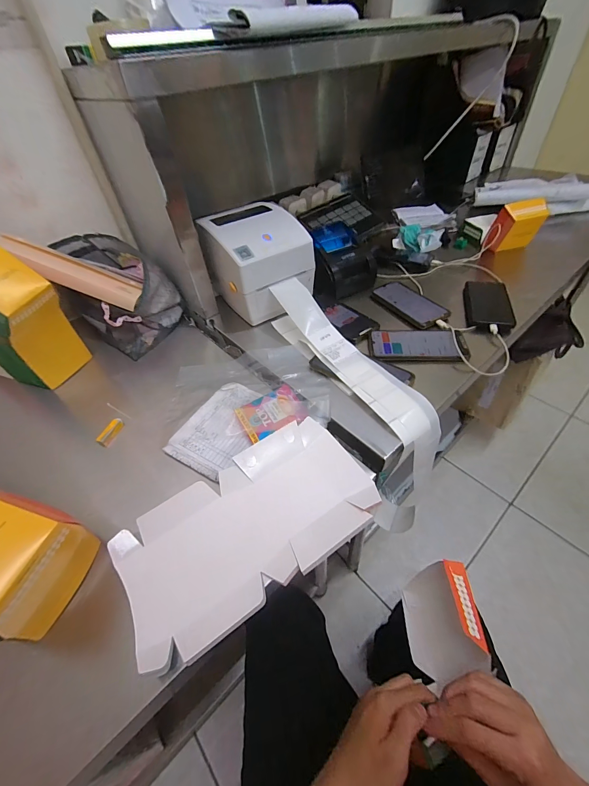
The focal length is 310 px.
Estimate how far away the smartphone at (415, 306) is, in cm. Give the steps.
Opposite edges: (374, 288), (436, 323)
Actual size across the view ~ 15.5 cm
Size in pixels = sqrt((436 - 374)**2 + (323 - 288)**2) = 71 px
Distance = focal length * actual size / size in pixels = 310 * 15.5 / 71 = 67.7 cm
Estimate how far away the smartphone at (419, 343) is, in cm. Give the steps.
Opposite edges: (368, 345), (467, 346)
Actual size across the view ~ 18.5 cm
Size in pixels = sqrt((467 - 368)**2 + (346 - 345)**2) = 99 px
Distance = focal length * actual size / size in pixels = 310 * 18.5 / 99 = 57.9 cm
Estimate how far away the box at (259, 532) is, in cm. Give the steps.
Opposite edges: (135, 657), (372, 478)
Actual size across the view ~ 37.7 cm
Size in pixels = sqrt((372 - 135)**2 + (657 - 478)**2) = 297 px
Distance = focal length * actual size / size in pixels = 310 * 37.7 / 297 = 39.4 cm
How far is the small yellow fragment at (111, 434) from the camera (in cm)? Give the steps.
Opposite edges: (121, 419), (99, 445)
Actual size across the view ~ 5.7 cm
Size in pixels = sqrt((121 - 99)**2 + (445 - 419)**2) = 34 px
Distance = focal length * actual size / size in pixels = 310 * 5.7 / 34 = 52.0 cm
